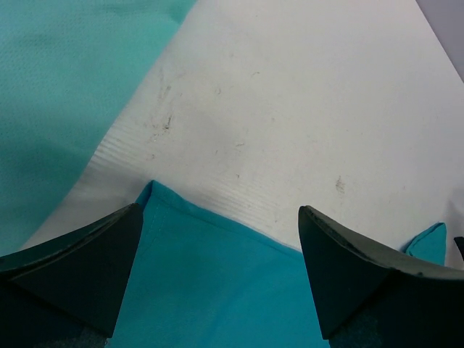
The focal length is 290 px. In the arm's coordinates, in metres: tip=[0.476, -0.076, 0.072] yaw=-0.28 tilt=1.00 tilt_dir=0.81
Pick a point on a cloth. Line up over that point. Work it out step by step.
Cloth: pixel (76, 57)
Going straight down, the gripper lands at: (178, 199)
Offset right in the picture ~ -0.064 m
Offset up in the picture ~ 0.072 m
Picture right, in the arm's axes = (cos(yaw), sin(yaw)) = (cos(-0.28), sin(-0.28)) = (0.961, -0.276)
Picture up, in the arm's axes = (-sin(yaw), cos(yaw)) = (0.276, 0.961)
Move = offset right * picture right + offset up * picture up = -0.064 * (0.961, -0.276) + 0.072 * (0.276, 0.961) = (-0.042, 0.087) m
New position = tip + move = (0.476, -0.076) + (-0.042, 0.087) = (0.434, 0.011) m
Distance to move = sqrt((-0.042)**2 + 0.087**2) = 0.097 m
Lined up to begin with (within 0.02 m)? 0.097 >= 0.02, so no
